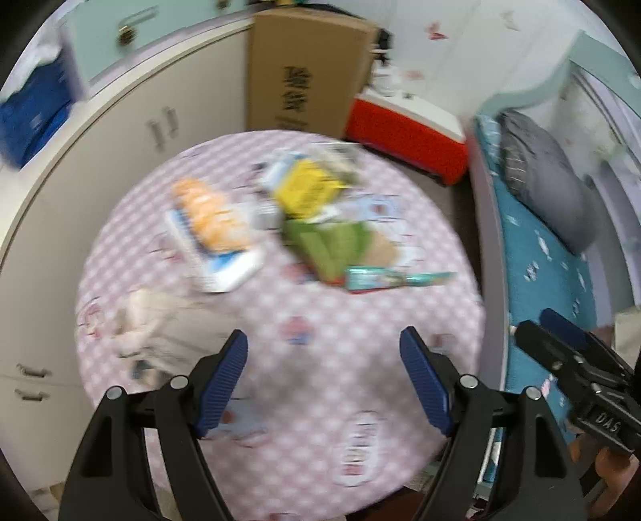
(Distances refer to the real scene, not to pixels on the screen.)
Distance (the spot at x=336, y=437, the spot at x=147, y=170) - 76 centimetres
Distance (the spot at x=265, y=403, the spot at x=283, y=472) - 8 centimetres
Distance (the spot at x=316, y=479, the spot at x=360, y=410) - 10 centimetres
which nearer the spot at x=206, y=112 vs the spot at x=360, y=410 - the spot at x=360, y=410
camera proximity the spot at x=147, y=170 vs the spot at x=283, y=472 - the spot at x=283, y=472
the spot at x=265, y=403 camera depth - 22 centimetres
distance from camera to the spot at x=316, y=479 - 19 centimetres
